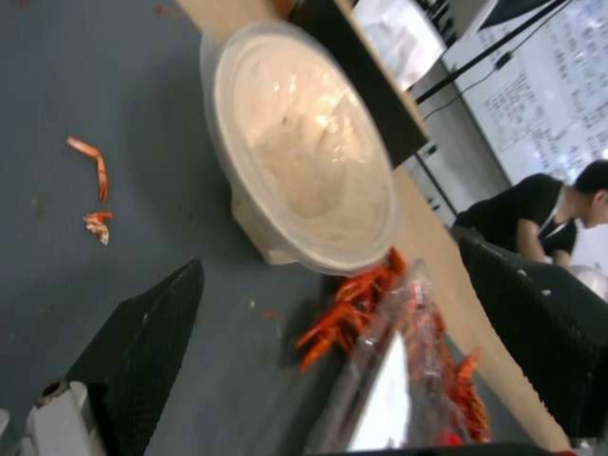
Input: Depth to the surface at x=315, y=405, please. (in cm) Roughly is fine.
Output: About 21 cm.
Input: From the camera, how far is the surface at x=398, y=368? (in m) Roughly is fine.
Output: About 0.22 m.
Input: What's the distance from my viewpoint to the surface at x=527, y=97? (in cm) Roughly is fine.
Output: About 216 cm.
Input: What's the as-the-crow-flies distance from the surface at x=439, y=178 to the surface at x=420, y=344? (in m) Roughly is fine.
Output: About 2.85 m.
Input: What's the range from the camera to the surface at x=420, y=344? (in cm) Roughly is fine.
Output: About 26 cm.
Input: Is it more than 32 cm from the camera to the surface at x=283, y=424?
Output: No.
